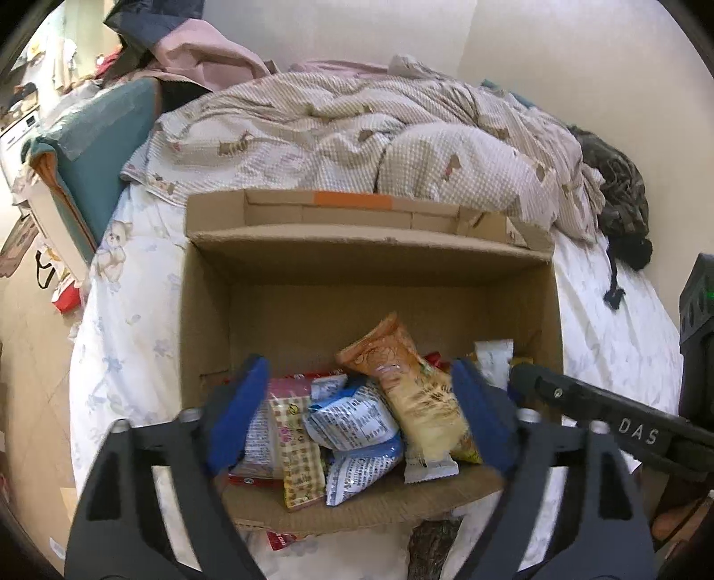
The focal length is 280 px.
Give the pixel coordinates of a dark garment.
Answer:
(624, 210)

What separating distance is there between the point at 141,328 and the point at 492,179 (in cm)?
51.5

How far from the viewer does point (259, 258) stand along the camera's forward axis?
17.7cm

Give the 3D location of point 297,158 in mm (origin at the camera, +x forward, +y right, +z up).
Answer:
(455, -112, 233)

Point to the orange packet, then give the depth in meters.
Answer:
(410, 392), 0.181 meters

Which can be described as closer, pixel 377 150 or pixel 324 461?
pixel 324 461

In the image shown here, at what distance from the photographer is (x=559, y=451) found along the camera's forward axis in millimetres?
51

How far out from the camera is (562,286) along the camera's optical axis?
395 millimetres

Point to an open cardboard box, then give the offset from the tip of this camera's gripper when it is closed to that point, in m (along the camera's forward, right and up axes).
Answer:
(210, 312), offset (0.044, -0.105, 0.016)

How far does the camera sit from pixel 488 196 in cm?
36.3

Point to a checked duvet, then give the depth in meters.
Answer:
(357, 134), 0.422 meters

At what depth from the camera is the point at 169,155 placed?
1.378 ft

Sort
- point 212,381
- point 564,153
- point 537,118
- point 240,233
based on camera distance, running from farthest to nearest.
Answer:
point 537,118 → point 564,153 → point 212,381 → point 240,233

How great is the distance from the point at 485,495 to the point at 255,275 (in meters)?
0.246

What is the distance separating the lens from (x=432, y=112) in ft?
1.640

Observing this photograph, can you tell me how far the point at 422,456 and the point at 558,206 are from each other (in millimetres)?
567

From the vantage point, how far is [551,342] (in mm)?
193

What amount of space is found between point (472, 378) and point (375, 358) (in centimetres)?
10.7

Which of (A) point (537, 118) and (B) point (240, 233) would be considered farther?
(A) point (537, 118)

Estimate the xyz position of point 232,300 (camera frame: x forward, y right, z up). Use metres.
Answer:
(0.230, -0.114, -0.013)

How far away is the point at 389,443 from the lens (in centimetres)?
16.7
